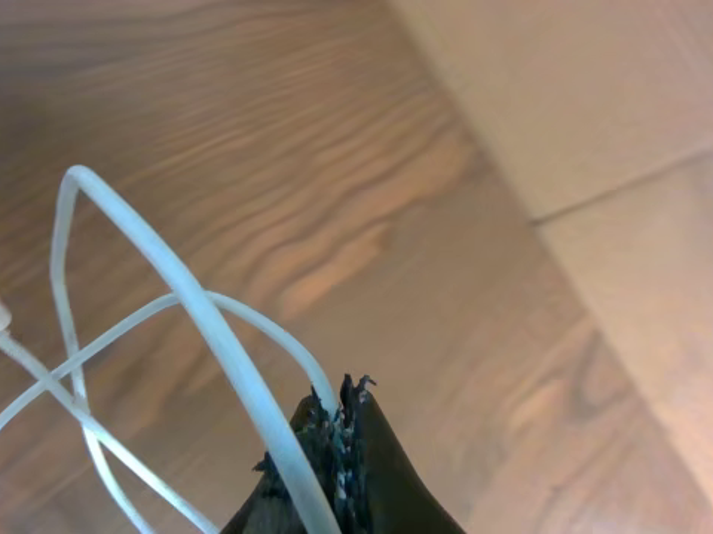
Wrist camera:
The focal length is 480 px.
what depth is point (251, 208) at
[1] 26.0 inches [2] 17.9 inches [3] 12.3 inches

[3] 12.3 inches

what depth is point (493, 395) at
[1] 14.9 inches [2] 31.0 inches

[1] 14.9 inches

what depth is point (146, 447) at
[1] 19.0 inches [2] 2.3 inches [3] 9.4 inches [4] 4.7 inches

[3] 9.4 inches

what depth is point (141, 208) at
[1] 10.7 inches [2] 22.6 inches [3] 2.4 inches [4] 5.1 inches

[1] 10.7 inches

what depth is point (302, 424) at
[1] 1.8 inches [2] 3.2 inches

[2] 3.2 inches

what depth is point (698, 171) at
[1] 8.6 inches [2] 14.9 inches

[2] 14.9 inches

